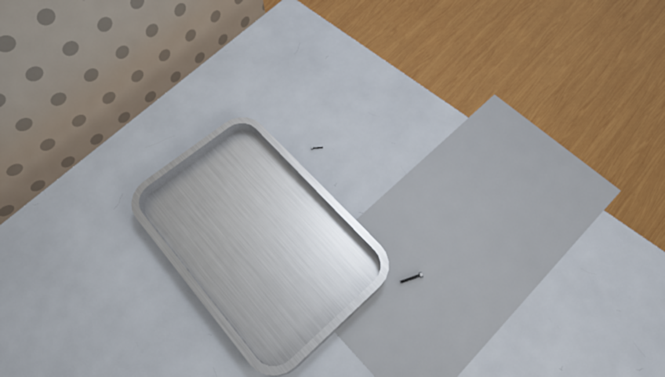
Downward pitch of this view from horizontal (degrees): 66
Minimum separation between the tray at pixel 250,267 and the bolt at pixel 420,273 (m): 0.017
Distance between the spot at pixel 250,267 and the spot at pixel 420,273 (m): 0.200
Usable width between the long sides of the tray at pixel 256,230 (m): 0.173
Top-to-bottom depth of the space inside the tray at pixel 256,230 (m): 0.018
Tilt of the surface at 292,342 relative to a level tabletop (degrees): 0
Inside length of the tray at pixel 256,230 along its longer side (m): 0.271
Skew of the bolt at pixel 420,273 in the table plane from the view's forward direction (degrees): 72
